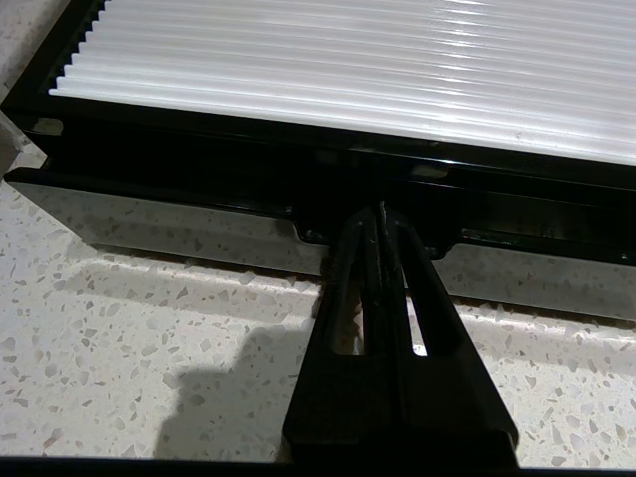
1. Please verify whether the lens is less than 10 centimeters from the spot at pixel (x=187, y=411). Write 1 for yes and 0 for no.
0
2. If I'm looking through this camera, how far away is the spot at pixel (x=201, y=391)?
The distance between the camera and the spot at pixel (x=201, y=391) comes out to 15.1 centimeters.
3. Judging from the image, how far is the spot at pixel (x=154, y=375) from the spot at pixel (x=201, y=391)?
The 3D distance between the spot at pixel (x=154, y=375) and the spot at pixel (x=201, y=391) comes to 1.8 centimeters.
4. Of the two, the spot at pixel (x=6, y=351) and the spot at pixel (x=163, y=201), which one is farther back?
Checking the spot at pixel (x=6, y=351) against the spot at pixel (x=163, y=201), the farther from the camera turns out to be the spot at pixel (x=6, y=351).
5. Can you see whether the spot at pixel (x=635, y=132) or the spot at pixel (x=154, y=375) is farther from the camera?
Given the spot at pixel (x=635, y=132) and the spot at pixel (x=154, y=375), the farther one from the lens is the spot at pixel (x=154, y=375).
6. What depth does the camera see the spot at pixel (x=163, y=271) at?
In this image, the depth of the spot at pixel (x=163, y=271) is roughly 17.2 centimeters.
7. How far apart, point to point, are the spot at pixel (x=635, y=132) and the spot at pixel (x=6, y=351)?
In the real scene, the spot at pixel (x=635, y=132) and the spot at pixel (x=6, y=351) are separated by 21.5 centimeters, point to point.
